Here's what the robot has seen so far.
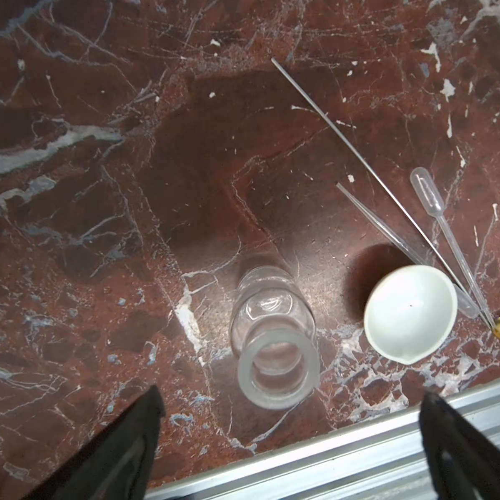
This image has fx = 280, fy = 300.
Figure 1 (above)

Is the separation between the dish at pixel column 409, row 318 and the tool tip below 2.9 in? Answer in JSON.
{"estimate": false}

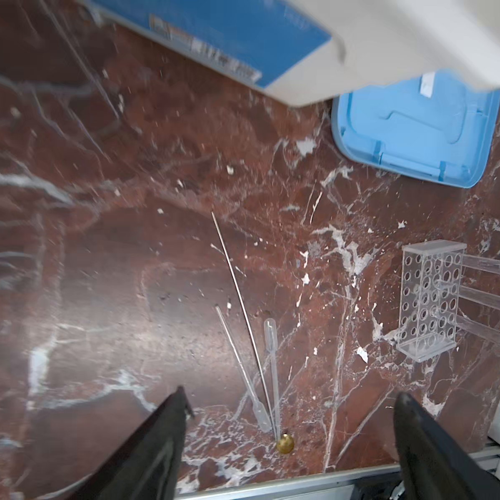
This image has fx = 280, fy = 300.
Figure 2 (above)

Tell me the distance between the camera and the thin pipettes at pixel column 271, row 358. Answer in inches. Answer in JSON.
{"estimate_in": 11.5}

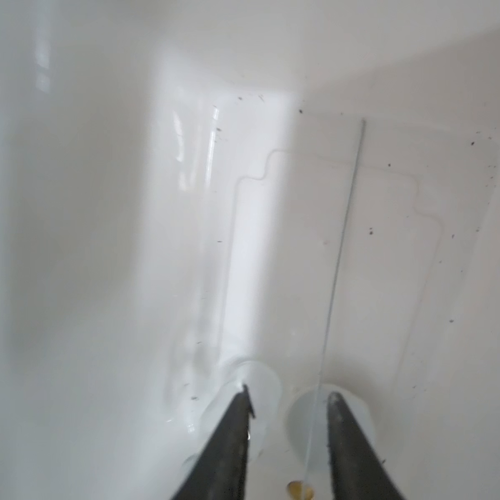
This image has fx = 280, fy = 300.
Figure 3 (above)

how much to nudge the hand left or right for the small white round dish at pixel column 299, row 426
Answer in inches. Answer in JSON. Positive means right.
{"right_in": 0.4}

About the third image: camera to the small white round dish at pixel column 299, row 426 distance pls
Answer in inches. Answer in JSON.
{"estimate_in": 9.0}

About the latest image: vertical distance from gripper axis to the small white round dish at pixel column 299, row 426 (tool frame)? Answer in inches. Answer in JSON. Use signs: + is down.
{"down_in": 5.3}

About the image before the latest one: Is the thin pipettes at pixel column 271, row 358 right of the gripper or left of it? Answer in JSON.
{"estimate": "left"}

